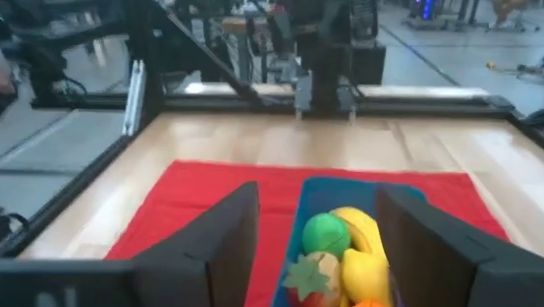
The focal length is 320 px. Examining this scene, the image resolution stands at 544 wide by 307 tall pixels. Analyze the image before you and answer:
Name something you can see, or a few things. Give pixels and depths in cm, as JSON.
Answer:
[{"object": "tupperware", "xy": [349, 197], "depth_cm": 35.1}]

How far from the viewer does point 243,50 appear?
1.797 m

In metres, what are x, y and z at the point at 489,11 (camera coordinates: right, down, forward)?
(2.900, -1.890, 4.055)

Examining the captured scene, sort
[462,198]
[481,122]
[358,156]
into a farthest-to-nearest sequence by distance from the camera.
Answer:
[481,122] → [358,156] → [462,198]

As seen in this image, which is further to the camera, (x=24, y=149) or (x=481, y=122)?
(x=24, y=149)

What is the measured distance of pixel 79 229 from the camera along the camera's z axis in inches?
15.31

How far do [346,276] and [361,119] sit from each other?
16.18 inches

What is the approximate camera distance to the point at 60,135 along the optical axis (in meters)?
2.350

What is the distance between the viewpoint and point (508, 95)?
2.763m

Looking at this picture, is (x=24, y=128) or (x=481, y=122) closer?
(x=481, y=122)

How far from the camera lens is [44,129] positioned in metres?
2.446

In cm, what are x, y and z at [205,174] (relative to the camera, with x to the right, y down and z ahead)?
(-9.7, 3.1, 47.4)

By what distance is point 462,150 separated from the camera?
518 mm

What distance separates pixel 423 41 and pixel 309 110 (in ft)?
13.724

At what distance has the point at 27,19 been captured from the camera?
599mm

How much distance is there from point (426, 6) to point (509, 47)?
121.1cm

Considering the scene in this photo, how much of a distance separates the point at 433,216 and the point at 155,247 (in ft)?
0.215

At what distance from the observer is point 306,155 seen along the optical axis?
51.7 centimetres
